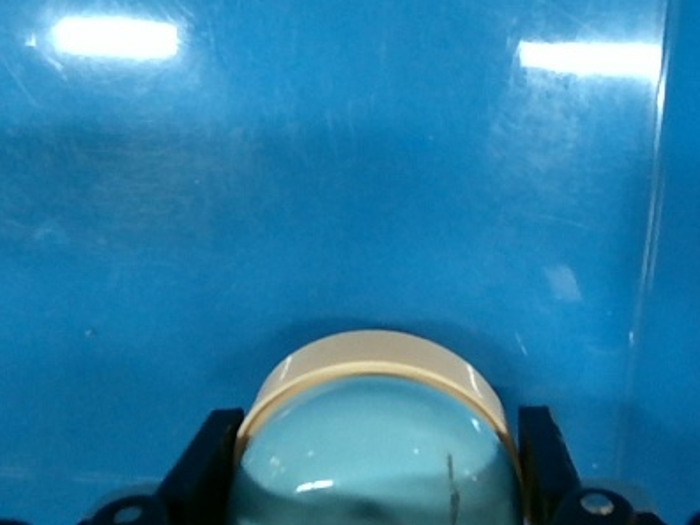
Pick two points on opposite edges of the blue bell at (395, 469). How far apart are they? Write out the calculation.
Actual size ≈ 5.6 cm
Opposite edges: (235, 469), (520, 469)
Size in the image = 520 - 235 = 285 px
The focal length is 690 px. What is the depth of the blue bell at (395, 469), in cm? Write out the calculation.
Distance = focal length × actual size / size in the image = 690 × 5.6 / 285 = 13.6 cm
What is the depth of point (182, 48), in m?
0.16
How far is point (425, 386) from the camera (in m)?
0.14
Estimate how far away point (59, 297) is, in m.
0.17
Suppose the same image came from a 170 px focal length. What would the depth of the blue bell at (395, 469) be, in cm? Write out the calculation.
Distance = focal length × actual size / size in the image = 170 × 5.6 / 285 = 3.3 cm
